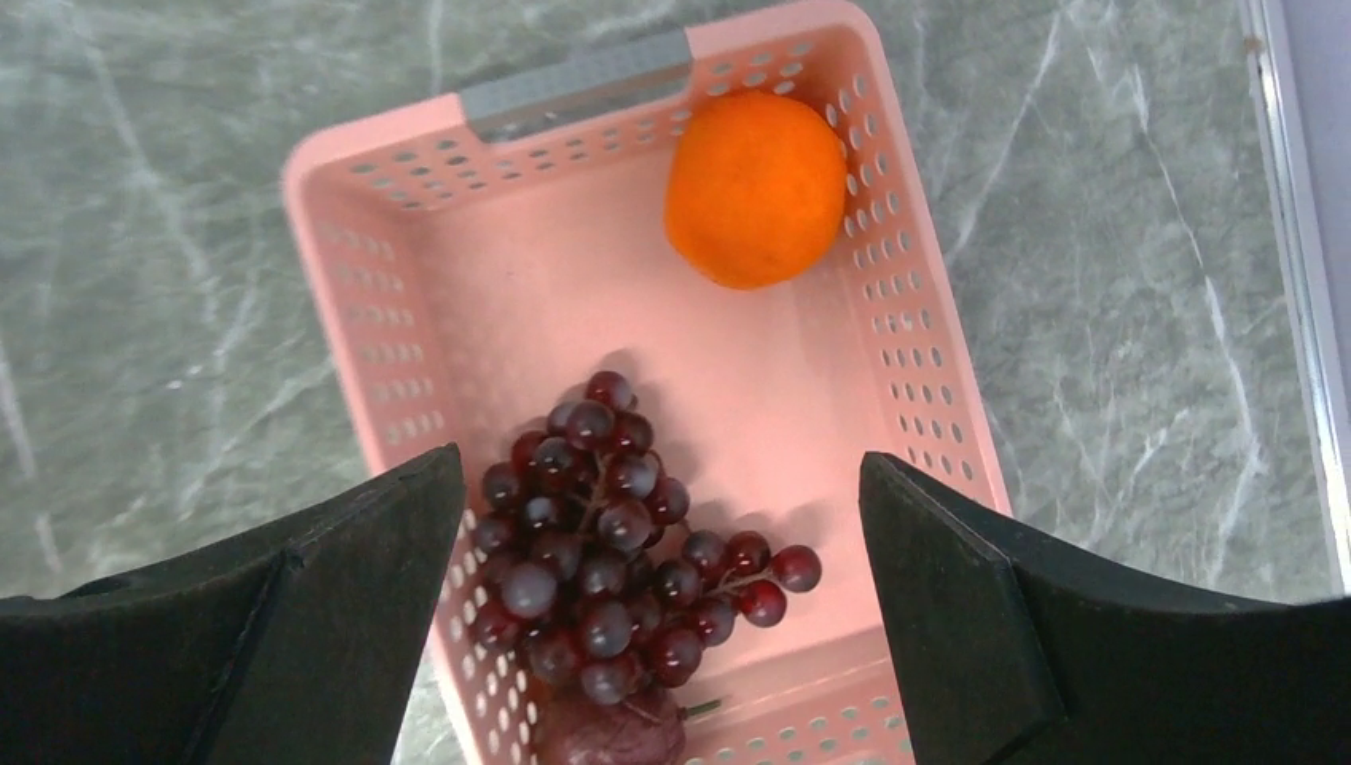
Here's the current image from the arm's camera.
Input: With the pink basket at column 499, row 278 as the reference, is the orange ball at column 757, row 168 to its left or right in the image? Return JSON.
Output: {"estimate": "right"}
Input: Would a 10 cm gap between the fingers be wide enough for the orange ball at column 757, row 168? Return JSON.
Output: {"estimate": true}
